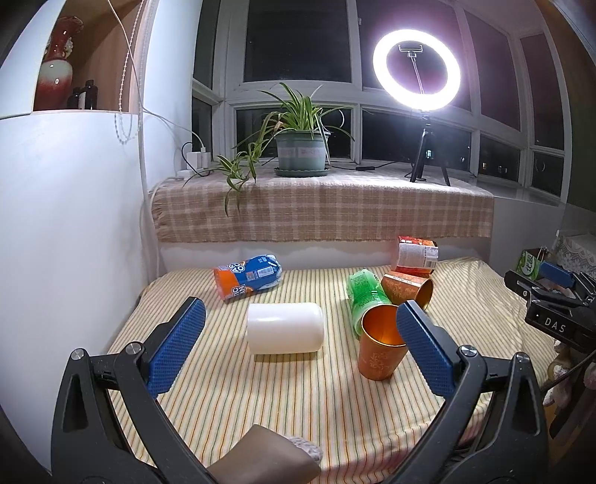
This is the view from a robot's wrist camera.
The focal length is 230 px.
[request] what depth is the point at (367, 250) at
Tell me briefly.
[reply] The range from the camera to the point at (367, 250) is 523 mm.
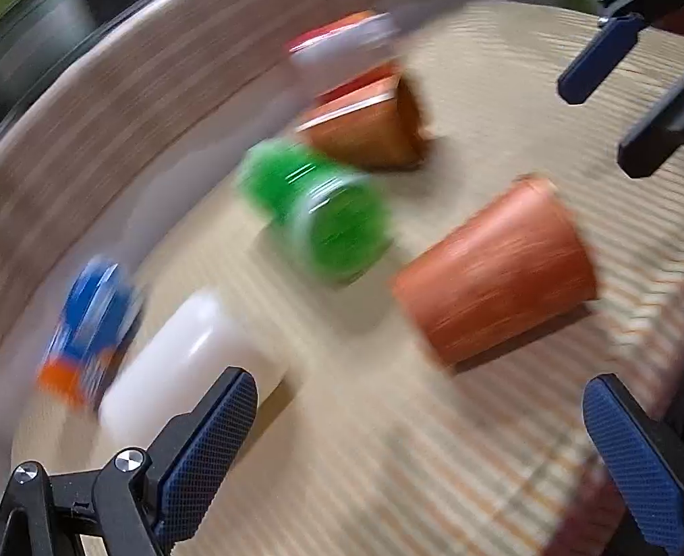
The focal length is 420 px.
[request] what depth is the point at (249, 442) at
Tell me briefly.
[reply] The range from the camera to the point at (249, 442) is 227 mm.
